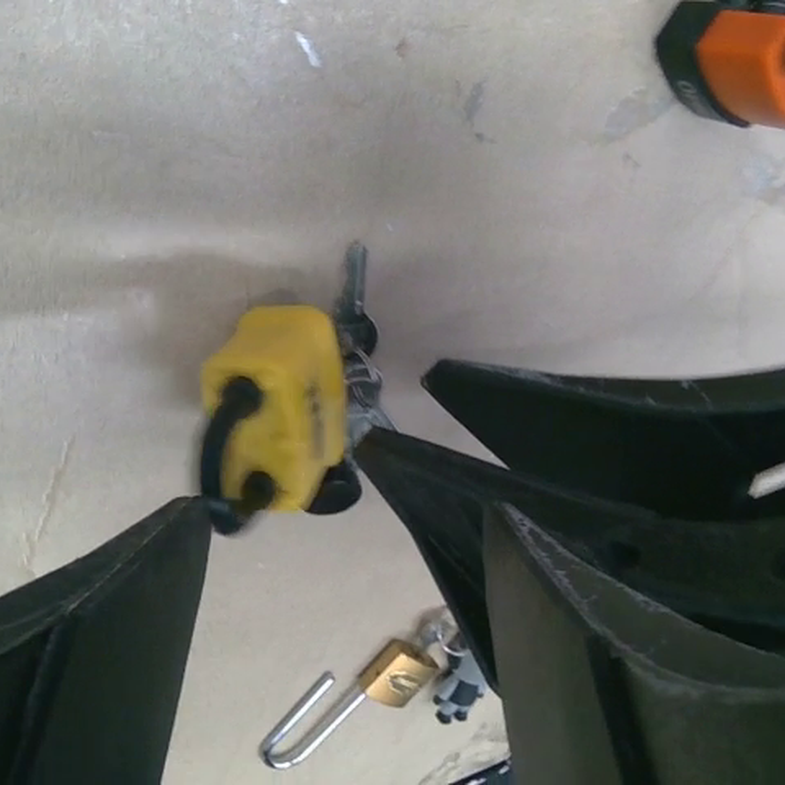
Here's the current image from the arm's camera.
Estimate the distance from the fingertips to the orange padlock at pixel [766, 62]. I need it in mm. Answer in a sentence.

Right now, the orange padlock at pixel [766, 62] is 172mm from the gripper tips.

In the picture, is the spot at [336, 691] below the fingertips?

Yes.

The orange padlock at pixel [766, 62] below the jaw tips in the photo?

No.

